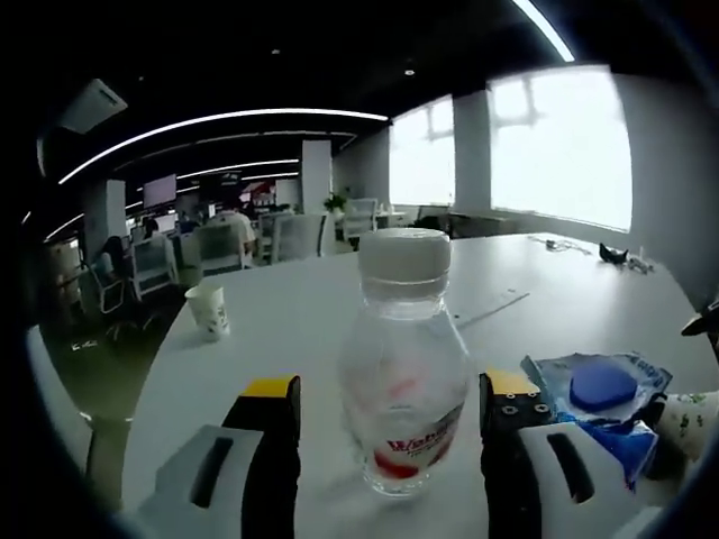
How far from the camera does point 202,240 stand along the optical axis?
160.5cm

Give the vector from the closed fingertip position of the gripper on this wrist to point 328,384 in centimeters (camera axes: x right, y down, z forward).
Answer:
(-5.8, 7.0, 11.9)

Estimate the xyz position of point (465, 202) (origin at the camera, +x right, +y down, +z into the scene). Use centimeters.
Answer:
(112.1, -99.8, 295.8)

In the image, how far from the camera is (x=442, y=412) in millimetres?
78

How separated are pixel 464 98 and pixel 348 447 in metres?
3.706

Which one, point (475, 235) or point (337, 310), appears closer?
point (337, 310)

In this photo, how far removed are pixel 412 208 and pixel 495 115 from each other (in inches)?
78.53

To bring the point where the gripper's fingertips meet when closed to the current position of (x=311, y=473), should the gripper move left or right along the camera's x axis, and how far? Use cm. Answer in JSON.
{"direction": "left", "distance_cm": 5.4}

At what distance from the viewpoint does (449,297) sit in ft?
1.544

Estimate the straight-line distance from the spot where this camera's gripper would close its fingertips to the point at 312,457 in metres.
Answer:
0.118

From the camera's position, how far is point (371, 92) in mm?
3119

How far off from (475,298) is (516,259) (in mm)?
425

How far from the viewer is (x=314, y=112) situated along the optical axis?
122.23 inches

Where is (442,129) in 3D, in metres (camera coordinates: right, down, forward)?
(0.912, -2.249, 3.054)

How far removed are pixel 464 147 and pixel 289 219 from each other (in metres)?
2.605

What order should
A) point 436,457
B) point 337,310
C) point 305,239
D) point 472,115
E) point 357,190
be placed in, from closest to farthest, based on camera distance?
point 436,457
point 337,310
point 305,239
point 472,115
point 357,190

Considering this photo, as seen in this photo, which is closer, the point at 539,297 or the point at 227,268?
the point at 539,297

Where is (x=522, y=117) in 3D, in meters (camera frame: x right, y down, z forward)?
(1.611, -1.828, 1.910)

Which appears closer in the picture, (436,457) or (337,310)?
(436,457)

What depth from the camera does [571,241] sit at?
1.244 meters

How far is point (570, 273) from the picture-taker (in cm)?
60.0

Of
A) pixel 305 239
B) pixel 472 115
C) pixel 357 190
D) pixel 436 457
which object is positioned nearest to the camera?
pixel 436 457

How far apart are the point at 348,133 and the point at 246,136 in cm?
234.1

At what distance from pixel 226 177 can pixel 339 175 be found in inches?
168.81

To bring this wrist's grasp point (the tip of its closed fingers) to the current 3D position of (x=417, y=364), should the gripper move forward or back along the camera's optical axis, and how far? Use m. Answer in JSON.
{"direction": "back", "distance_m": 0.046}

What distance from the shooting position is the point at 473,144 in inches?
103.07

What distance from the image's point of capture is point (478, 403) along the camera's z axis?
203 mm
